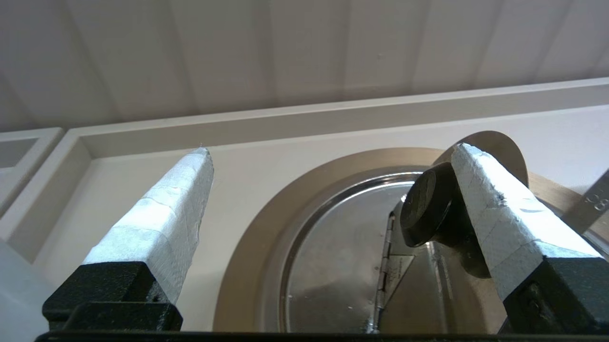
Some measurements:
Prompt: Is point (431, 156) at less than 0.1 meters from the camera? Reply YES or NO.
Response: NO.

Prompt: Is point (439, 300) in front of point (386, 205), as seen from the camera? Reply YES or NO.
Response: YES.

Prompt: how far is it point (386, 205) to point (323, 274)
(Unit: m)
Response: 0.061 meters.

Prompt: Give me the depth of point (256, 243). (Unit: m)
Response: 0.171 meters.

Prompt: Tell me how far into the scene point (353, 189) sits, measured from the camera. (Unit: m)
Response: 0.196 meters.

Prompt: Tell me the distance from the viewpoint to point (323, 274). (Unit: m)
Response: 0.159 meters.

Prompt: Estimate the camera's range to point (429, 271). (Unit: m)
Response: 0.159 meters.

